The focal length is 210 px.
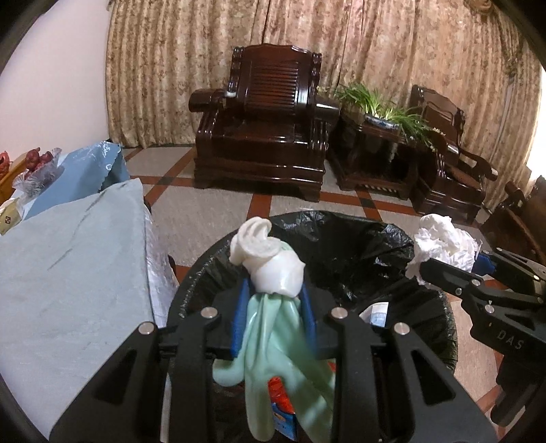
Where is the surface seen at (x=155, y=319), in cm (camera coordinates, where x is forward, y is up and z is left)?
(18.3, -10.3, 12.7)

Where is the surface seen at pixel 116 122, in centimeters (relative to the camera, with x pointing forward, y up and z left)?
(167.4, 115.3, 178.7)

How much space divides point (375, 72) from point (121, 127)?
103.90 inches

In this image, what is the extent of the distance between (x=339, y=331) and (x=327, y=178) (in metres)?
1.59

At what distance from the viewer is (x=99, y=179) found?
595 mm

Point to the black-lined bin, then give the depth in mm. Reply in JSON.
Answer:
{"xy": [341, 245], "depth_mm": 314}

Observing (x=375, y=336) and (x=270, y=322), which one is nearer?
(x=375, y=336)

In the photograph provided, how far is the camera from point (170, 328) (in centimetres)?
7.1

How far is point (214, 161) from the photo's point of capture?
117.5 centimetres

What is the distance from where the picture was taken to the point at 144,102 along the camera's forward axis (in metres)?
1.58

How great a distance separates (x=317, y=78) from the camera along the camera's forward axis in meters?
1.30

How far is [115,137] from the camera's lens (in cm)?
178.0

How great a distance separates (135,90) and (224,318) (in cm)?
243.8

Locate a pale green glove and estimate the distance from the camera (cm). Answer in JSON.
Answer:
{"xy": [276, 327], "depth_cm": 9.2}

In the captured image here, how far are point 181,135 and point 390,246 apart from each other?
2.18m

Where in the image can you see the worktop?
(68, 273)

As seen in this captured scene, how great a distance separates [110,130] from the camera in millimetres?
1718

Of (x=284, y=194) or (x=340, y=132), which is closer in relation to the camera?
(x=284, y=194)

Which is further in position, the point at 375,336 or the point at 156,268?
the point at 156,268

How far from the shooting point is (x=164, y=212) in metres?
1.09
